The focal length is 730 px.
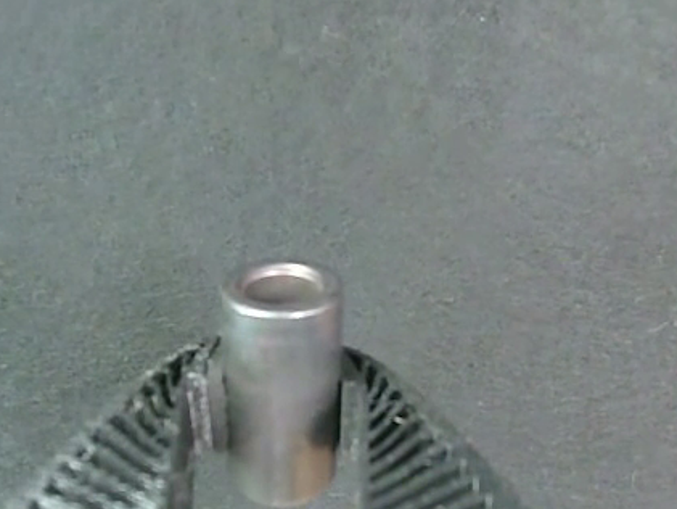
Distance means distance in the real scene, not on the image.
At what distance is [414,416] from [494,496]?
0.060 feet

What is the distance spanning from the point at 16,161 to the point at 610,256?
134 millimetres

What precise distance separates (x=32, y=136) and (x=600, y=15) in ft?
0.404

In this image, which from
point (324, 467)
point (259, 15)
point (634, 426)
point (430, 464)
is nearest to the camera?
point (430, 464)

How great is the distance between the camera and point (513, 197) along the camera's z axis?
162 millimetres

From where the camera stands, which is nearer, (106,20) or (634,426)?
(106,20)

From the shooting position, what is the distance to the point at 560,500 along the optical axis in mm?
182

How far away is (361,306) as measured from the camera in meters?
0.169

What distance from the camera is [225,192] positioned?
0.532 ft

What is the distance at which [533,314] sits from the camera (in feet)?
0.559

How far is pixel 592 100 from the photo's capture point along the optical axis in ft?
0.514

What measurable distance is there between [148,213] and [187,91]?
2.9 cm

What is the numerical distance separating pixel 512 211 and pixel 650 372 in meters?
0.051

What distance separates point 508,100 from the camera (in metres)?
0.157

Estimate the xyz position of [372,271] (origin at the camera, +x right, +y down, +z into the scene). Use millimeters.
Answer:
(8, 4, 167)

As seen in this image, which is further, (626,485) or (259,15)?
(626,485)

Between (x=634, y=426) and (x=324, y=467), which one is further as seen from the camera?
(x=634, y=426)

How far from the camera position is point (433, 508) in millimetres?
92

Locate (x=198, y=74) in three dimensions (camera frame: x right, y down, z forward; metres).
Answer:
(-0.030, -0.039, 0.156)

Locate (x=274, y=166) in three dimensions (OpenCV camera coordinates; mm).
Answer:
(-14, -19, 161)

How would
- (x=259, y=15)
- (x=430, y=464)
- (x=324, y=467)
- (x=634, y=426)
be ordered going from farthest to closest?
(x=634, y=426)
(x=259, y=15)
(x=324, y=467)
(x=430, y=464)

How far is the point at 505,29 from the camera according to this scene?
153 millimetres

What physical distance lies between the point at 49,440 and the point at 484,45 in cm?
13.7
